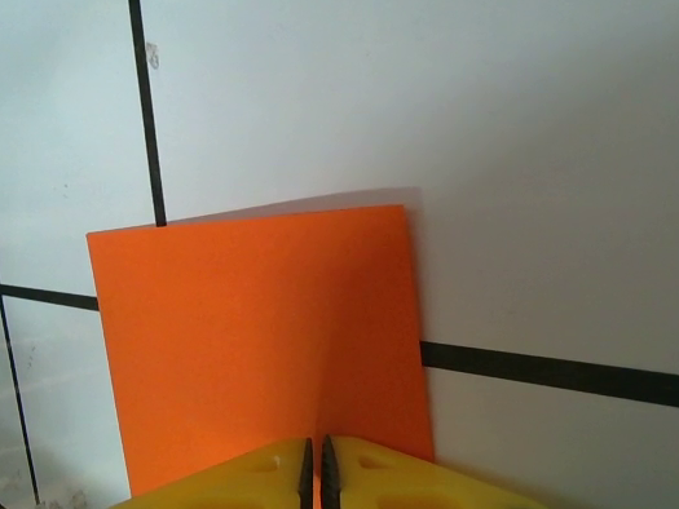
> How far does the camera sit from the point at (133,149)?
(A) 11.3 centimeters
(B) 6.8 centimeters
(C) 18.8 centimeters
(A) 11.3 centimeters
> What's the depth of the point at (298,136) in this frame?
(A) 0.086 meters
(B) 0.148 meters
(A) 0.086 meters
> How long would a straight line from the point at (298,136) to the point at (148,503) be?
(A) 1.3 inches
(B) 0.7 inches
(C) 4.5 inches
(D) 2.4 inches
(D) 2.4 inches
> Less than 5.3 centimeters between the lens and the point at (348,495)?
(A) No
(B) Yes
(A) No
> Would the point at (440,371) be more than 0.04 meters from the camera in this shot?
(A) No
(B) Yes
(B) Yes
